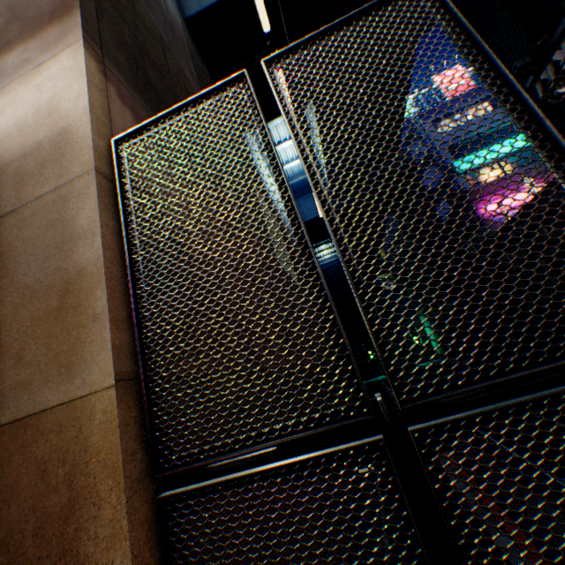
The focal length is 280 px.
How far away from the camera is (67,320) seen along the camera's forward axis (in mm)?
1736

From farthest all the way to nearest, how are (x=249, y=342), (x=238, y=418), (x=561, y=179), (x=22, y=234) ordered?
(x=249, y=342) → (x=238, y=418) → (x=22, y=234) → (x=561, y=179)

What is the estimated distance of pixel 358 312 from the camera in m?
59.3

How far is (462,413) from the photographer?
1209mm

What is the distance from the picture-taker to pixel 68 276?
1.83 metres

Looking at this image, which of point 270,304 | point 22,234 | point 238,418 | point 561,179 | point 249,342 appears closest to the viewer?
point 561,179

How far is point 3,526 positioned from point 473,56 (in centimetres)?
367

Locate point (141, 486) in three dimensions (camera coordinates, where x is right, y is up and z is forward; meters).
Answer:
(-0.73, -1.06, 1.46)

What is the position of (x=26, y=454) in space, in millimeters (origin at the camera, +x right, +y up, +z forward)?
(-1422, -955, 1571)

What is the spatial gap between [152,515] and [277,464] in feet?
2.46

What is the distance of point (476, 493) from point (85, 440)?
21.5ft

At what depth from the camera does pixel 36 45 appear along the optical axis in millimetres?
2699

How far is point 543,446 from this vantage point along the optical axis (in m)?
8.68

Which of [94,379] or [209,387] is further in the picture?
[209,387]

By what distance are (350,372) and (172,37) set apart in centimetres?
755

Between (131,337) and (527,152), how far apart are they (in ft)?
106

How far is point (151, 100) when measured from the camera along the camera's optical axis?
350 cm

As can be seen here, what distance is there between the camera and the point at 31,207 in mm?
2107

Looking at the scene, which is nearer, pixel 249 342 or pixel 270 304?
pixel 249 342

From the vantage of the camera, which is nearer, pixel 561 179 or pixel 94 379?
pixel 561 179

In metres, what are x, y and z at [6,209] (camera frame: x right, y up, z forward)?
(-2.13, 0.56, 2.18)

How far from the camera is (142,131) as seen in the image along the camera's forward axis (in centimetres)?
221

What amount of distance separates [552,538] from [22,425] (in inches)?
233
